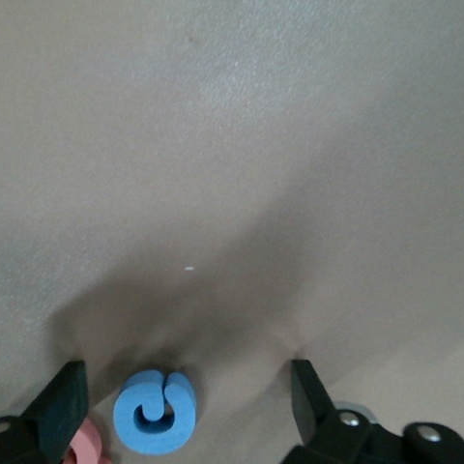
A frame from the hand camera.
[request] Which side border of the image, left or right, has less space between it and the blue letter at pixel (155, 411)?
[reply] Left
[request] If I pad the canvas so the pinkish-red letter at pixel (84, 448) ends up centred, which side needs the extra padding, left or right?
[reply] Left
[request] If the robot shifts sideways to the camera's right, does it go away from or toward the blue letter at pixel (155, 411)?
[reply] Away from
[request] With the camera held level facing south, which way from centre lies the pinkish-red letter at pixel (84, 448), east or west?
[reply] East
